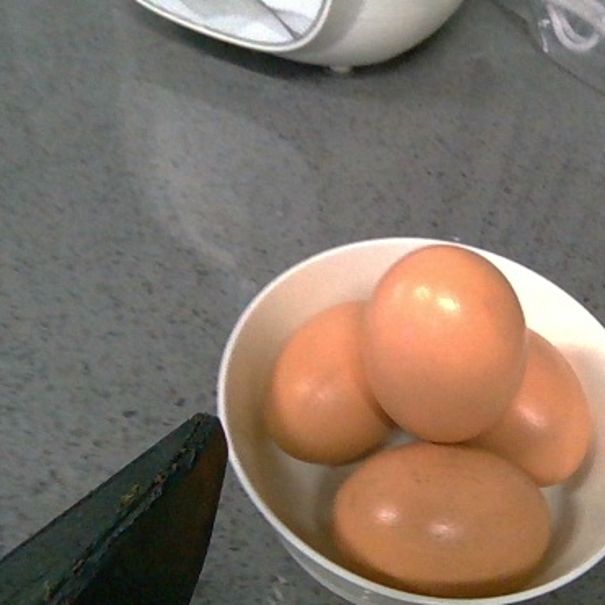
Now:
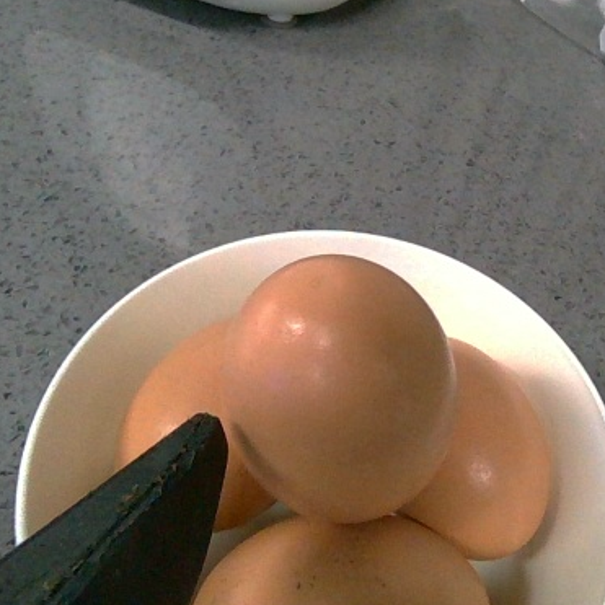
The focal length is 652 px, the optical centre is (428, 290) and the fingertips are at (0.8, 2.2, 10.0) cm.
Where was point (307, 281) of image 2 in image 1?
[429, 263]
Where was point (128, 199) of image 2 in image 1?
[232, 219]
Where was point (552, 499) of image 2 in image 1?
[591, 443]
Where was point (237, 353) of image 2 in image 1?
[377, 315]
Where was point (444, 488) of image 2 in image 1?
[514, 429]
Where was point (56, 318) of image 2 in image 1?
[189, 311]
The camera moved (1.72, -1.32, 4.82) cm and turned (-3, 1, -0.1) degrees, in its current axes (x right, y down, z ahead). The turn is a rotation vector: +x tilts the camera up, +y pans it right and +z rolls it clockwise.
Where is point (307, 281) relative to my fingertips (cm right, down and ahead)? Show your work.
Match in image 1: (429, 263)
Lens distortion: small
Without the rotation = (429, 263) rotated by (3, -1, 0.1) degrees = (418, 229)
Shift in x = 418 - 307 = 111 px
Pixels from centre = 418 - 428 = -10 px
Depth = (focal length * move right - pixels from centre * move ahead) / shift = (652 * 1.72 - (-10) * 4.82) / 111 = (1121.44 - (-48.2)) / 111 = 1169.64 / 111 = 10.5 cm
Right of the camera = (x - centre x) * depth / focal length = (307 - 428) * 10.5 / 652 = -1.9 cm
Down from the camera = (y - centre y) * depth / focal length = (281 - 290) * 10.5 / 652 = -0.1 cm
Offset = (right, down, depth) - fingertips = (-1.9, -0.1, 10.5) - (0.8, 2.2, 10.0) = (-2.7, -2.3, 0.5) cm
Would the fingertips close on that exact spot? no
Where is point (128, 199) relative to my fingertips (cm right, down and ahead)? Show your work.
Match in image 1: (232, 219)
Lens distortion: small
Without the rotation = (232, 219) rotated by (3, -1, 0.1) degrees = (218, 183)
Shift in x = 218 - 128 = 90 px
Pixels from centre = 218 - 428 = -210 px
Depth = (focal length * move right - pixels from centre * move ahead) / shift = (652 * 1.72 - (-210) * 4.82) / 90 = (1121.44 - (-1012.2)) / 90 = 2133.64 / 90 = 23.7 cm
Right of the camera = (x - centre x) * depth / focal length = (128 - 428) * 23.7 / 652 = -10.9 cm
Down from the camera = (y - centre y) * depth / focal length = (199 - 290) * 23.7 / 652 = -3.3 cm
Offset = (right, down, depth) - fingertips = (-10.9, -3.3, 23.7) - (0.8, 2.2, 10.0) = (-11.7, -5.5, 13.7) cm
Would the fingertips close on that exact spot? no
